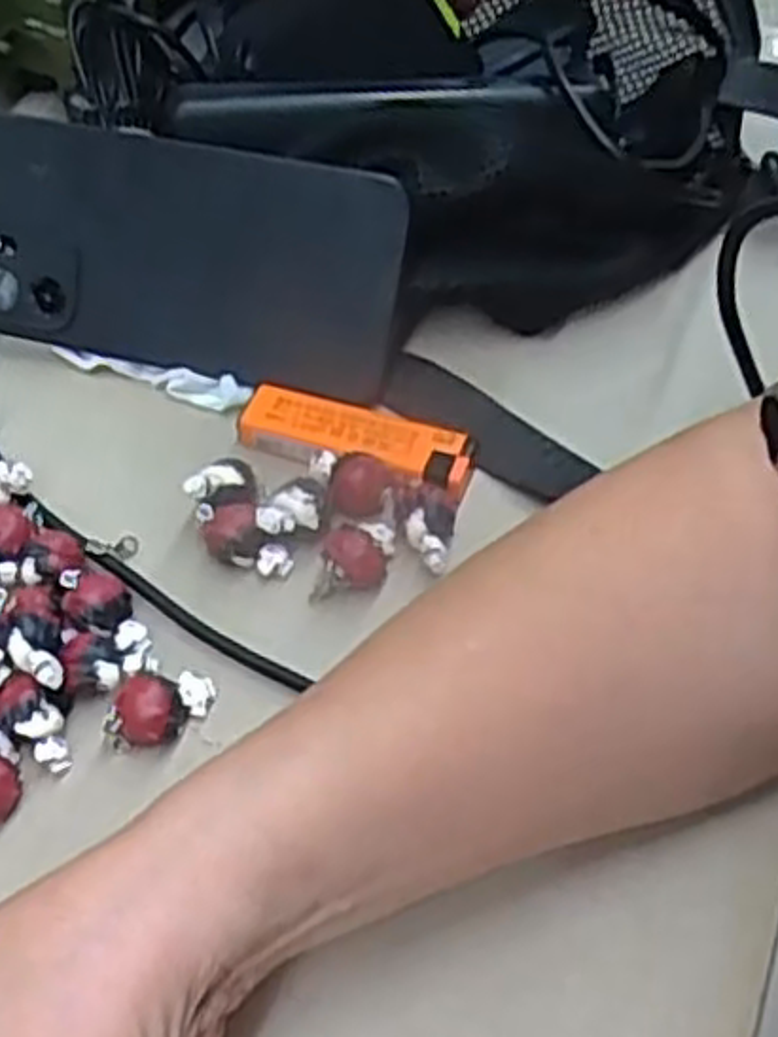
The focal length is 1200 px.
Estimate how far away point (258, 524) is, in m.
0.374
